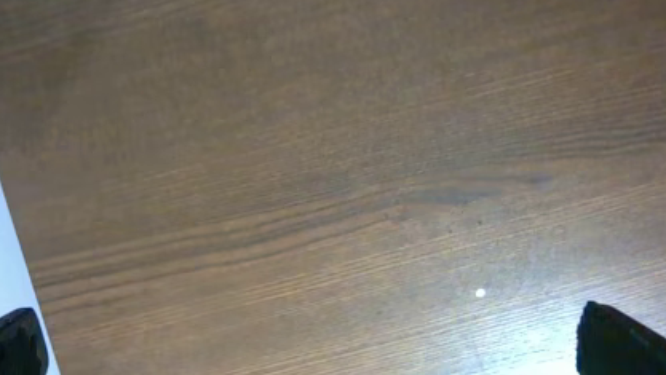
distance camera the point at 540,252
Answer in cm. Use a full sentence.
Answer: From where the picture was taken, the point at 540,252 is about 35.1 centimetres away.
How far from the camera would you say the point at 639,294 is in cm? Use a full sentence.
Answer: The distance from the camera to the point at 639,294 comes out to 35.5 centimetres.
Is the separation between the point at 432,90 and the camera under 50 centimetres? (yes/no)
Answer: yes
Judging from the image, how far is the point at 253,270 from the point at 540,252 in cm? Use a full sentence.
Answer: The point at 253,270 and the point at 540,252 are 18.7 centimetres apart.
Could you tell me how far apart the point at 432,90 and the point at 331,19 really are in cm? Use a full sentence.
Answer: A string stretched from the point at 432,90 to the point at 331,19 would measure 8.2 centimetres.
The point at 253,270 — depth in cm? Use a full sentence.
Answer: Looking through the camera, the point at 253,270 is about 33.7 centimetres away.
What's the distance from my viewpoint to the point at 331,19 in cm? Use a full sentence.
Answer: The point at 331,19 has a depth from the camera of 34.4 centimetres.
